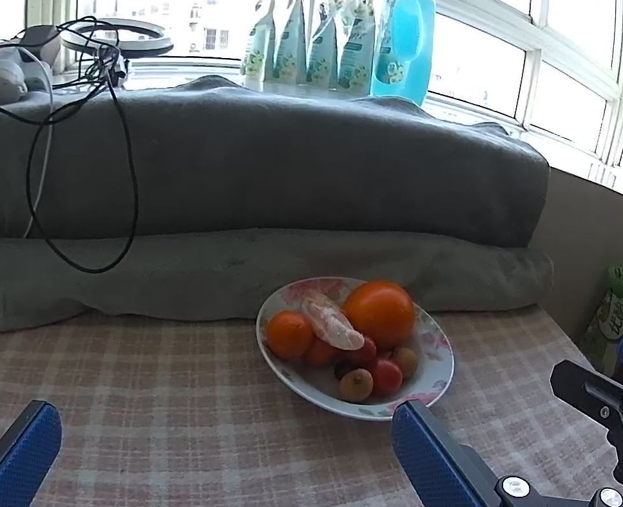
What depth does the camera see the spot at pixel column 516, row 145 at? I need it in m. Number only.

0.474

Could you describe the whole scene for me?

A floral-rimmed plate holding round orange, red and brown produce and a pale, wrapped-looking item sits on a checked cloth. Behind it is a grey fabric-covered ledge with tangled cables on the left and bottles and packs by bright windows. Blue-padded gripper parts show along the lower edge.

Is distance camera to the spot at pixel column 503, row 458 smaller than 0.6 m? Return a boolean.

True

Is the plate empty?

No, it holds food.

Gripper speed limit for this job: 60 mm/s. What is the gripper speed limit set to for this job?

The gripper speed limit is 60 mm/s.

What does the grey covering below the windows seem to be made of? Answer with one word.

Fabric

